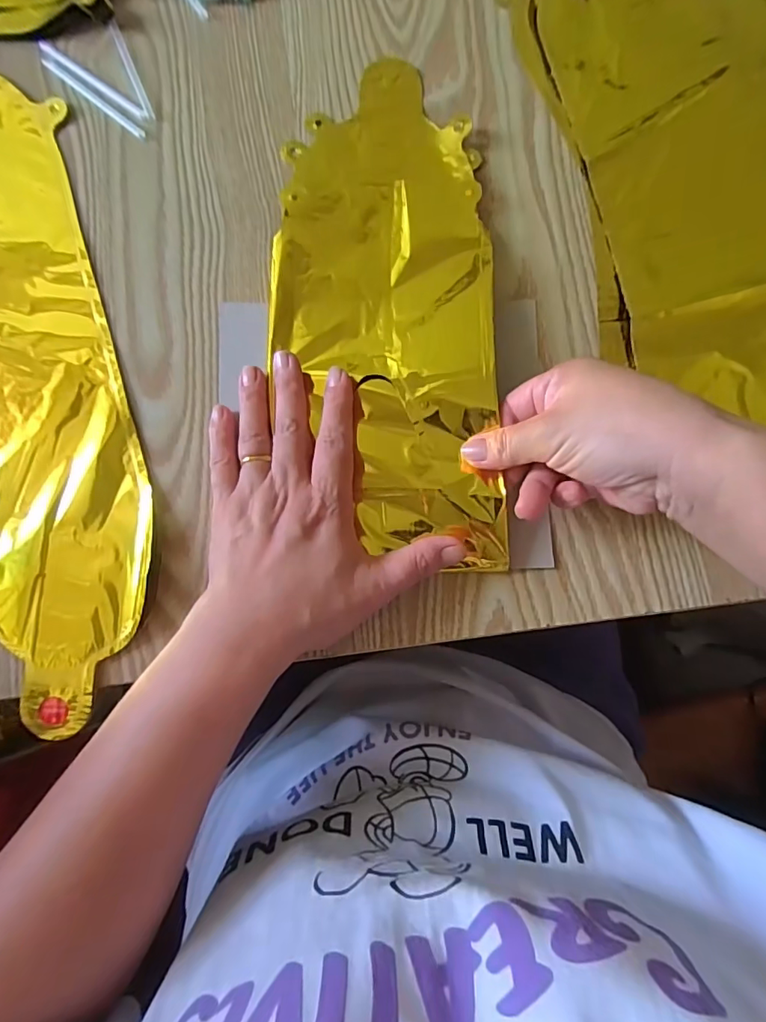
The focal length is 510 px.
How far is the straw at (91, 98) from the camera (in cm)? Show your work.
Endpoints: (40, 57), (146, 137)
Physical span: about 8.3 cm
Apparent span = sqrt((146 - 40)^2 + (137 - 57)^2) = 133 px
Depth = focal length * physical span / apparent span = 510 * 8.3 / 133 = 31.8 cm
